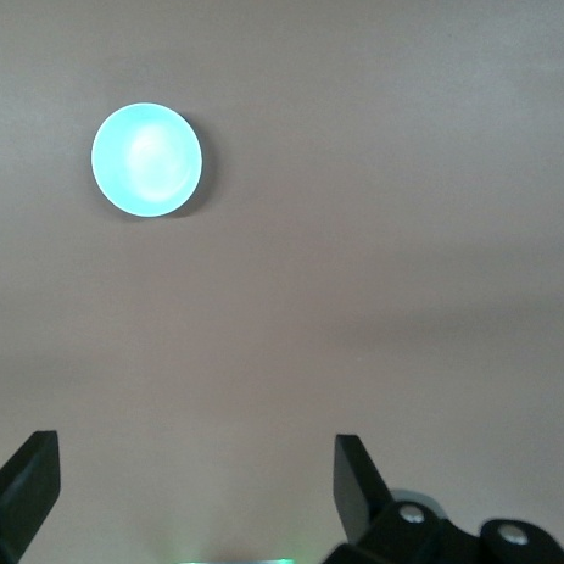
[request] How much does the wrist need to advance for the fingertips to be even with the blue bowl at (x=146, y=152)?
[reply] Approx. 15.7 in
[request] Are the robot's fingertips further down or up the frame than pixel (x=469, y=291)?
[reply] Down
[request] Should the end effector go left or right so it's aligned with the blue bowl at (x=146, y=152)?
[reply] Left
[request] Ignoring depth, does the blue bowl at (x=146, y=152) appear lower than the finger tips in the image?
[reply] No
